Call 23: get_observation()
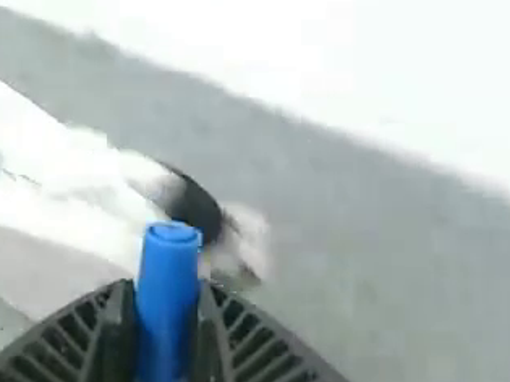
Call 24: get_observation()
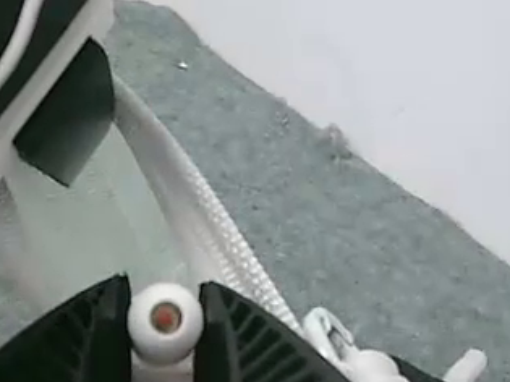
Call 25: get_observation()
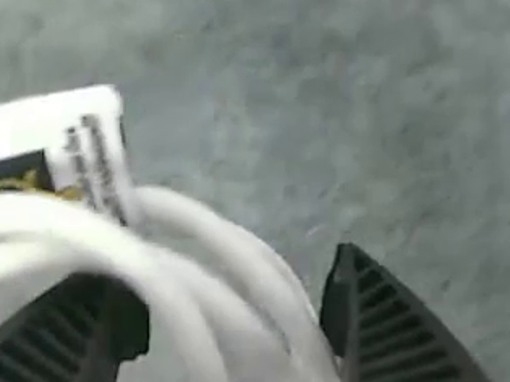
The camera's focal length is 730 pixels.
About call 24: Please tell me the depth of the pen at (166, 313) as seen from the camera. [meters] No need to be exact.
0.13
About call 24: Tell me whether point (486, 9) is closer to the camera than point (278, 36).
yes
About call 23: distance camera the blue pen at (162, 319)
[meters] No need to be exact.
0.12
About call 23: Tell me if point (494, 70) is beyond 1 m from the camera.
no
